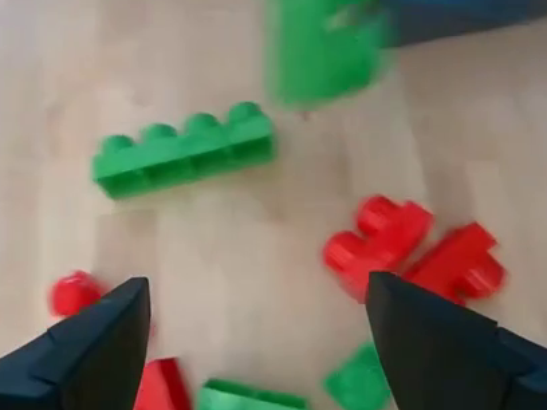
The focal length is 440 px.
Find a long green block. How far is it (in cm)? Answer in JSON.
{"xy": [215, 148], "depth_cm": 29.0}
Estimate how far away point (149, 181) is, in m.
0.312
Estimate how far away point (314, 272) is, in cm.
28.7
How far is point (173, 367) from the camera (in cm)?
27.4
